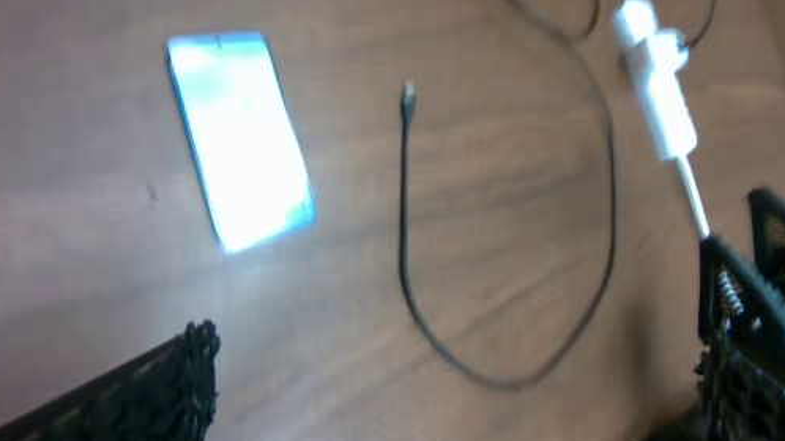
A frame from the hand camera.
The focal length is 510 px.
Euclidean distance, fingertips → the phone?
Approx. 0.354 m.
